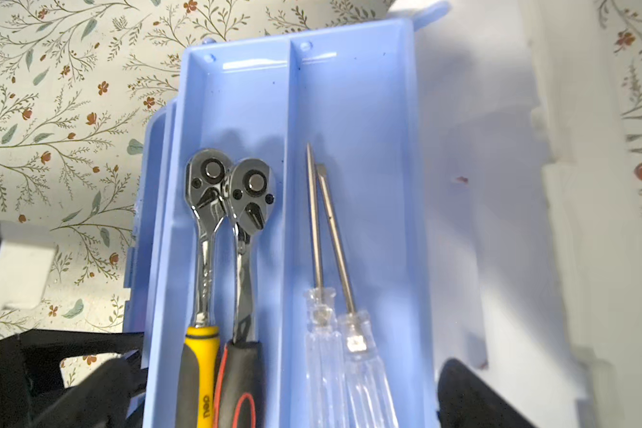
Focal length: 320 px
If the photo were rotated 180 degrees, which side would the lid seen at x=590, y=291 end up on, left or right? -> left
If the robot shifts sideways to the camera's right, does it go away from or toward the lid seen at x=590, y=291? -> toward
